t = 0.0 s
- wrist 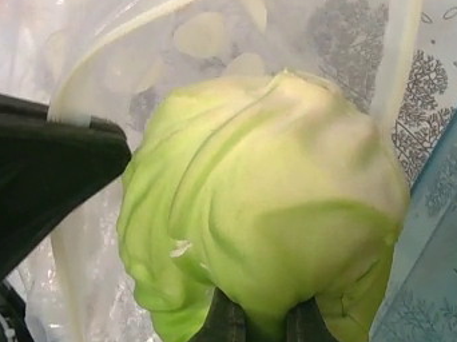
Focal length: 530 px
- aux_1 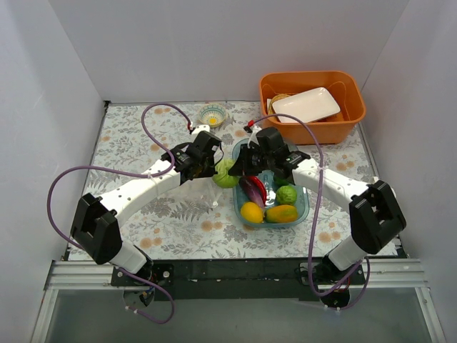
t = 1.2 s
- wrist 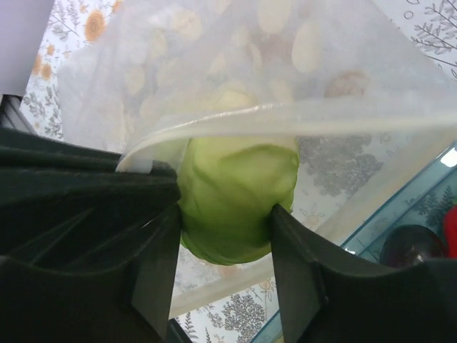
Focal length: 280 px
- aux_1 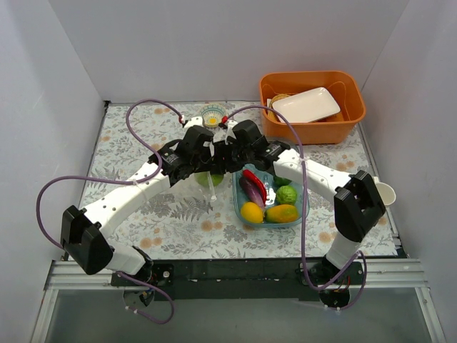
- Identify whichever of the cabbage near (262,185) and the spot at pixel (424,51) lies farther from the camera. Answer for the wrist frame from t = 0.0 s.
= spot at pixel (424,51)
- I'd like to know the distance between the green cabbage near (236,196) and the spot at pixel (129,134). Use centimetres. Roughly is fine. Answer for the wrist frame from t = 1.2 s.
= 31
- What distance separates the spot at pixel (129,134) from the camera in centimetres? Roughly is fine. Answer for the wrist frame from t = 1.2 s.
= 39
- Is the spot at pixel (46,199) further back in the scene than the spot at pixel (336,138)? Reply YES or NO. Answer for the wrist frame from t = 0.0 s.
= YES
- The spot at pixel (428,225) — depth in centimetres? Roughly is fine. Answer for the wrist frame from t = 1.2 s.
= 23
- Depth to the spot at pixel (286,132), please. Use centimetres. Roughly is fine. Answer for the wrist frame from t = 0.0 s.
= 12
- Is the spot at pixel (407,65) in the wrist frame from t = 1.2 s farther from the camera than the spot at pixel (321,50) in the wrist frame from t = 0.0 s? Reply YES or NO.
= NO
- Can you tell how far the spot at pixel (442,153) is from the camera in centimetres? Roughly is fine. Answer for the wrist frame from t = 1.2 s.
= 22
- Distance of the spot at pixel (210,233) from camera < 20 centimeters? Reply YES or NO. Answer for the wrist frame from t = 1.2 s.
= YES
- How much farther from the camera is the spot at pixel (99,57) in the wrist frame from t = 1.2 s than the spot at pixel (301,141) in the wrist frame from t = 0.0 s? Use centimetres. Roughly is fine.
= 29
